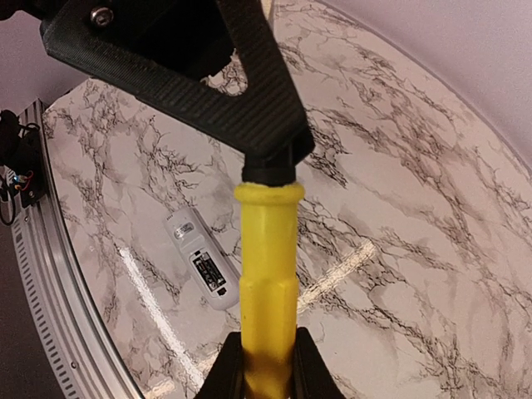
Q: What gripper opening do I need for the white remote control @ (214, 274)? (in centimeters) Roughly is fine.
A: 4cm.
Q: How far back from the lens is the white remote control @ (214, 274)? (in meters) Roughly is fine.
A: 0.33m.
